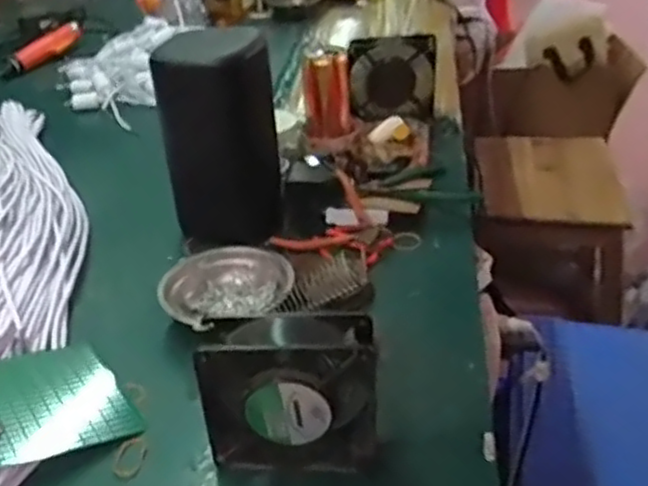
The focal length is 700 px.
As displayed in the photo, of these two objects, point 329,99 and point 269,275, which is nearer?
point 269,275

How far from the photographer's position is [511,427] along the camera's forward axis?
2.554ft

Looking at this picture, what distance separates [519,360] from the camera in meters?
0.746

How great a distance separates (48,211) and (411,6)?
1.075 meters

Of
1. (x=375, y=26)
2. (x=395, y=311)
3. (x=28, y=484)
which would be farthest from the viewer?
(x=375, y=26)

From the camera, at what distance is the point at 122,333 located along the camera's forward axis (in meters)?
0.651

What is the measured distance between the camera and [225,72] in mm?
693

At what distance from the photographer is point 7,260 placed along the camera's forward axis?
70.3cm

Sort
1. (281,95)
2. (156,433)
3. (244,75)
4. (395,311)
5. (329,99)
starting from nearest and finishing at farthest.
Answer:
(156,433) < (395,311) < (244,75) < (329,99) < (281,95)

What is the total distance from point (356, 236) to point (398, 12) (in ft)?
3.207

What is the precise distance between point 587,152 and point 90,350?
1192mm

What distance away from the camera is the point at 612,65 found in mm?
2136

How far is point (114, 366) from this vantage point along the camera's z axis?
0.608 m

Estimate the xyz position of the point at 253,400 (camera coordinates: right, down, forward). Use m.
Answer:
(-0.049, 0.109, 0.473)

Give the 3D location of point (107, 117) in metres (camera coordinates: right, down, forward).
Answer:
(-0.378, -0.218, 1.185)

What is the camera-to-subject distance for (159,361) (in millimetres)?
612

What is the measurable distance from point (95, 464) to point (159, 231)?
1.210 feet

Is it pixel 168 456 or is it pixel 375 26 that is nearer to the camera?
pixel 168 456

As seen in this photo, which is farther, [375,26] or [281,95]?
[375,26]

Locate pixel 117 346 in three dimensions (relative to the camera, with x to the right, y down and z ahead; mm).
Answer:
(-196, 98, 634)

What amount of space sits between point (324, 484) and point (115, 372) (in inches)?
8.74

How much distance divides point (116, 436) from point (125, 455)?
1.9 cm

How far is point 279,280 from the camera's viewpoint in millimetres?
685
